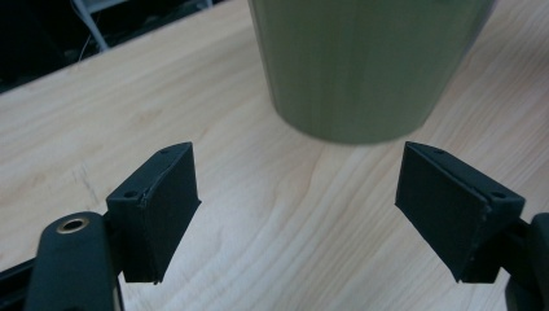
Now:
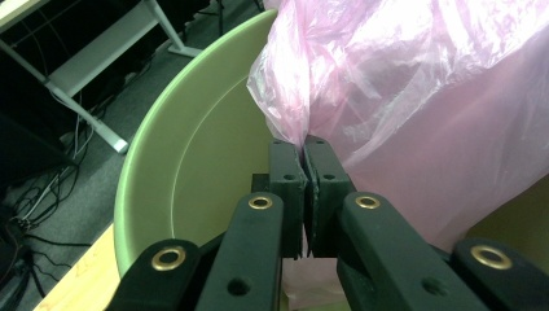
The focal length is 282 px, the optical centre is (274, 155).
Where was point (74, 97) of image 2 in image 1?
[92, 15]
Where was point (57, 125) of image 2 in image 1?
[65, 38]
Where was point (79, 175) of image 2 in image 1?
hidden
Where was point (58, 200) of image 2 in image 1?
hidden
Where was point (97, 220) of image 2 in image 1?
hidden
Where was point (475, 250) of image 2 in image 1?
on the gripper
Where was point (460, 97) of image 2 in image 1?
out of view
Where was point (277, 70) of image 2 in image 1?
out of view
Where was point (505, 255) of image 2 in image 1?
on the gripper
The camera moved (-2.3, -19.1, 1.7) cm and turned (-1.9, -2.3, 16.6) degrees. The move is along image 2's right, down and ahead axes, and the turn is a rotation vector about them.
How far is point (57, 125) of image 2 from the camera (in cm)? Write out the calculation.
In image 1: (65, 38)
Lens distortion: small
With the camera's turn undone = (65, 38) rotated by (1.9, 2.3, -16.6) degrees = (55, 93)
Shift in y = 93 − 125 = -32 px
Pixels from centre = 93 − 155 = -62 px
Depth = (focal length × move down − pixels from centre × move ahead) ÷ shift = (282 × (-19.1) − (-62) × 1.7) ÷ (-32) = (-5386.2 − (-105.4)) ÷ (-32) = -5280.8 ÷ (-32) = 165.0 cm
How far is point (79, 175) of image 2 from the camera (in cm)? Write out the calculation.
In image 1: hidden, so can't triangulate
Depth by eye ≈ 150.3 cm
